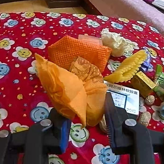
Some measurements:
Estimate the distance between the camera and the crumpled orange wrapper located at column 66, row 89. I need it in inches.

3.3 in.

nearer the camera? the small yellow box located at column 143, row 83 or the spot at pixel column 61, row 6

The small yellow box located at column 143, row 83.

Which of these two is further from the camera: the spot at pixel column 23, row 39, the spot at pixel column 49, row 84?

The spot at pixel column 23, row 39.

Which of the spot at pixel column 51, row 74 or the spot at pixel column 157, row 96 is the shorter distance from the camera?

The spot at pixel column 51, row 74.

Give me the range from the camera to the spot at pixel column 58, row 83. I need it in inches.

3.4 in.

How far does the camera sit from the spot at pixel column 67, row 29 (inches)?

12.9 in.

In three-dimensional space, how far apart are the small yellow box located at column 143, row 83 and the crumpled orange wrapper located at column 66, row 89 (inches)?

7.0 in.

